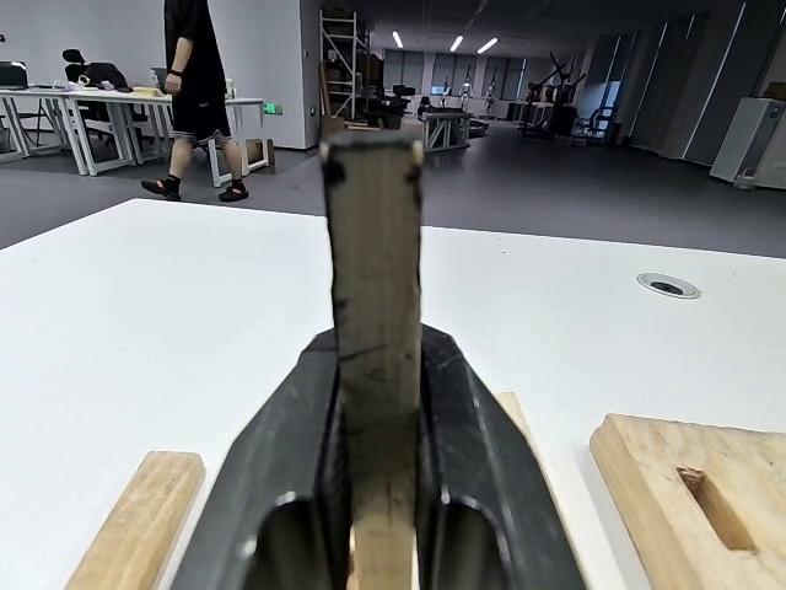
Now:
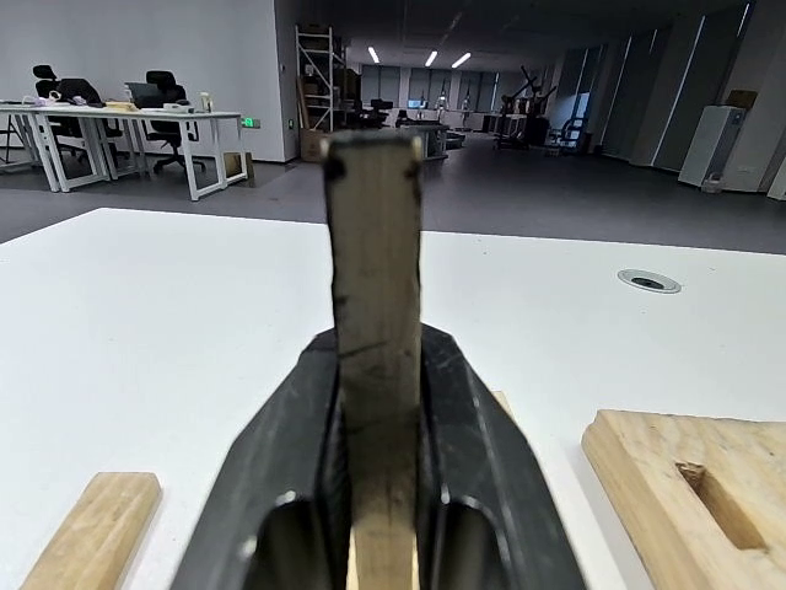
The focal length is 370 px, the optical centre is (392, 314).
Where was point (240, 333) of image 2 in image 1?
[269, 326]
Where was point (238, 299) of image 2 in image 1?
[267, 293]
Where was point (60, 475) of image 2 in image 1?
[114, 452]
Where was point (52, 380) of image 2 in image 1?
[101, 365]
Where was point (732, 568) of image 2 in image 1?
[720, 566]
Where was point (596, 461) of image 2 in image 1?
[602, 462]
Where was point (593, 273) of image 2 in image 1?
[612, 276]
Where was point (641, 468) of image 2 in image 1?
[643, 471]
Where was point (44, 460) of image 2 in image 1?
[99, 438]
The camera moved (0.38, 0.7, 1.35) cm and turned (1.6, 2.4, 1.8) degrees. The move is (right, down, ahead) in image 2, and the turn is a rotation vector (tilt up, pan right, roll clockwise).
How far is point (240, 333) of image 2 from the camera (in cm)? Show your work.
Same point in image 1: (269, 326)
Lens distortion: small
Without the rotation = (269, 326) rotated by (-1.6, -2.4, -1.8) degrees = (252, 341)
Parallax in x = 252 - 240 = 12 px
Pixels from centre = 252 - 392 = -140 px
Depth = (focal length · move right - pixels from centre · move ahead) / parallax = (370 · 0.38 - (-140) · 1.35) / 12 = (140.6 - (-189)) / 12 = 329.6 / 12 = 27.5 cm
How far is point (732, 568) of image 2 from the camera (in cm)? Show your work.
Same point in image 1: (720, 566)
Lens distortion: small
Without the rotation = (720, 566) rotated by (-1.6, -2.4, -1.8) degrees = (707, 562)
Parallax in x = 707 - 732 = -25 px
Pixels from centre = 707 - 392 = 315 px
Depth = (focal length · move right - pixels from centre · move ahead) / parallax = (370 · 0.38 - 315 · 1.35) / (-25) = (140.6 - 425.25) / (-25) = -284.65 / (-25) = 11.4 cm
